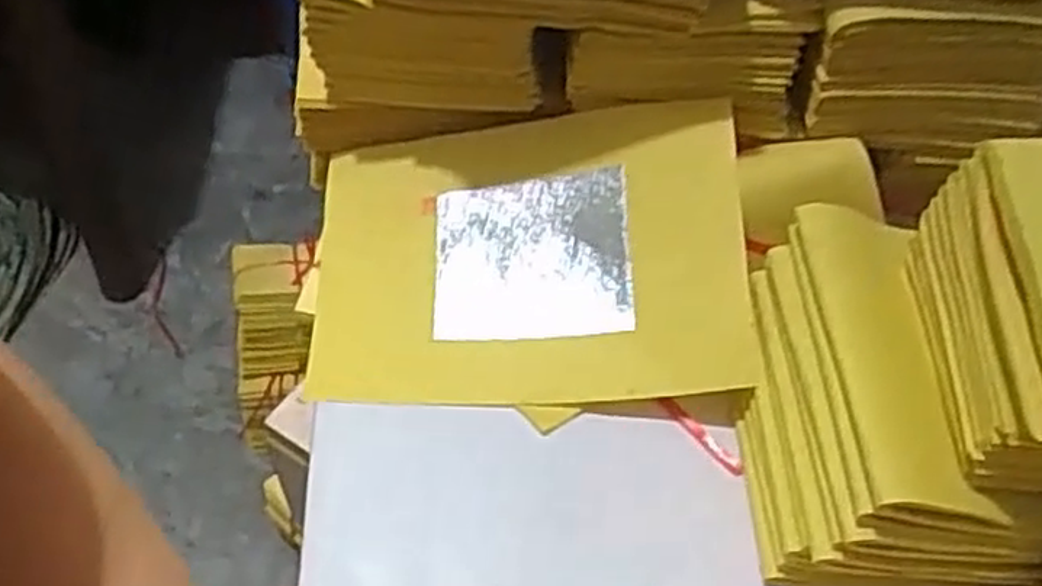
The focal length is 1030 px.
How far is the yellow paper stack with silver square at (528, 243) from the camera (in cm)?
56.0
